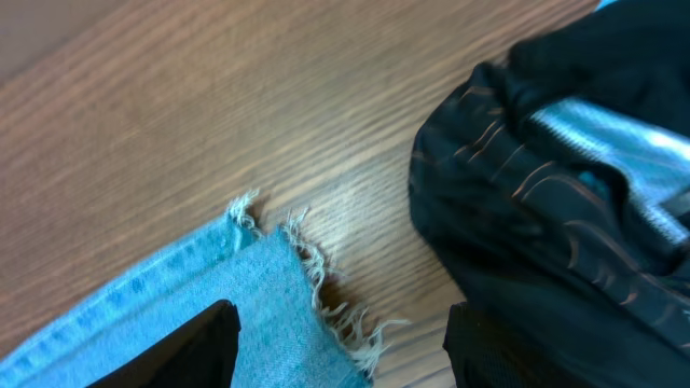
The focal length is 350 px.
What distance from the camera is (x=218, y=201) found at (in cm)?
20.6

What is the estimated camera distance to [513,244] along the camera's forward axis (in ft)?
0.551

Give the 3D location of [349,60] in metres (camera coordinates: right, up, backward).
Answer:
(0.005, 0.075, -0.199)

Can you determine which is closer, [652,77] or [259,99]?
[652,77]

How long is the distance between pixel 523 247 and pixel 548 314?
1.23 inches

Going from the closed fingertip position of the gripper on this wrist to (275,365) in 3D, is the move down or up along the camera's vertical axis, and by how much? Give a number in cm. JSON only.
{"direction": "down", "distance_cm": 5.9}

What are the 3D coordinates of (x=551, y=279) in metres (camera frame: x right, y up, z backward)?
(0.097, -0.040, -0.160)

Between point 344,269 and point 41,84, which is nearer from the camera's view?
point 344,269

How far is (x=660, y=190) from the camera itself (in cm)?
14.6

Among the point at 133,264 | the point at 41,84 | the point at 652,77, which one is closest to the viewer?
the point at 652,77

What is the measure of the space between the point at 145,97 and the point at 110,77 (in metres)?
0.030

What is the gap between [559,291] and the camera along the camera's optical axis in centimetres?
15.8

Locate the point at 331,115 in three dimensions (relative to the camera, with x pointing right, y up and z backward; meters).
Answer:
(-0.006, 0.043, -0.198)

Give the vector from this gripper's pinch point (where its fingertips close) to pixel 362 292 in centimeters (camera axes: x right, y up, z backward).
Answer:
(1.1, -1.9, -9.4)

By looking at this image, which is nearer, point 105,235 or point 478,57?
point 478,57

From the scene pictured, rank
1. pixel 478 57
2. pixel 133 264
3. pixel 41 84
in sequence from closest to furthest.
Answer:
pixel 478 57 → pixel 133 264 → pixel 41 84

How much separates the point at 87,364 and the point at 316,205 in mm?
170

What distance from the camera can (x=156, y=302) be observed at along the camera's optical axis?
0.206 meters

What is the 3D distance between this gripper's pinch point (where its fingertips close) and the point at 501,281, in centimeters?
10.1

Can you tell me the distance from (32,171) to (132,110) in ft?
0.268

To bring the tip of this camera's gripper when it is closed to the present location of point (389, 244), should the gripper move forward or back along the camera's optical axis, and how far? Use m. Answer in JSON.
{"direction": "forward", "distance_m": 0.093}

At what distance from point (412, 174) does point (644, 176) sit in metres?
0.098

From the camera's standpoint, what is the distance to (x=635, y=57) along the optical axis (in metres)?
0.157

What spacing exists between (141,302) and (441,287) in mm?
175

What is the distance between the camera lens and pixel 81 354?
0.211 metres

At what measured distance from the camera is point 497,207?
0.173 meters

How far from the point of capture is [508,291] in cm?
16.2
